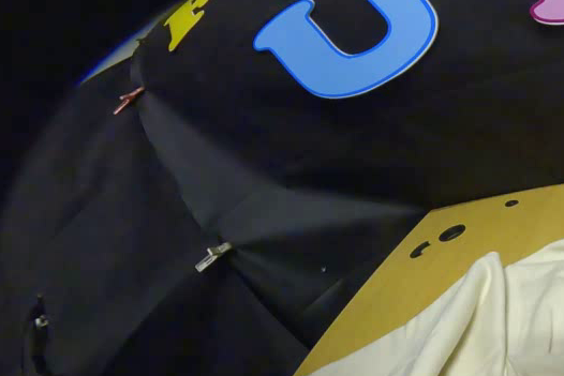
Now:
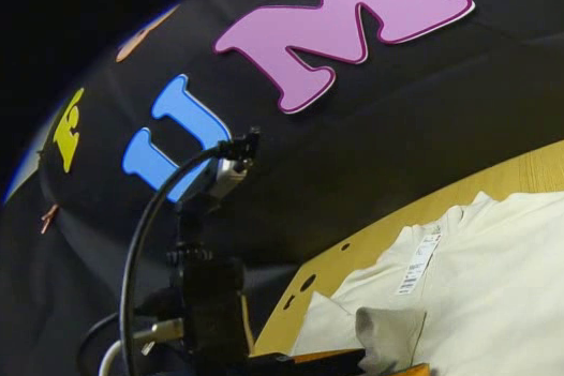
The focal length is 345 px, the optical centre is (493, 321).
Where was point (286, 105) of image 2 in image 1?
[542, 13]
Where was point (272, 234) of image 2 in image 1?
[423, 162]
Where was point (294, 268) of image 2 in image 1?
[421, 211]
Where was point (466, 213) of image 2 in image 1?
out of view
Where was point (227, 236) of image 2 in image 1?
[359, 150]
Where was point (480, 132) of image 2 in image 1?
out of view
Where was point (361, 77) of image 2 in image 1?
out of view
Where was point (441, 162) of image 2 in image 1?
out of view
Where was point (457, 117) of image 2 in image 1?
out of view
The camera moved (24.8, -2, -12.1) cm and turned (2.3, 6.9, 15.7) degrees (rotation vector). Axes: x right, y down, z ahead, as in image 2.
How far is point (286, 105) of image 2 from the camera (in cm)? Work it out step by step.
Match in image 1: (542, 13)
Lens distortion: too large to triangulate
Estimated depth: about 38.5 cm
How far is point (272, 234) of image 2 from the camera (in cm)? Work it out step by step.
Match in image 1: (423, 162)
Lens distortion: too large to triangulate
Estimated depth: about 68.9 cm
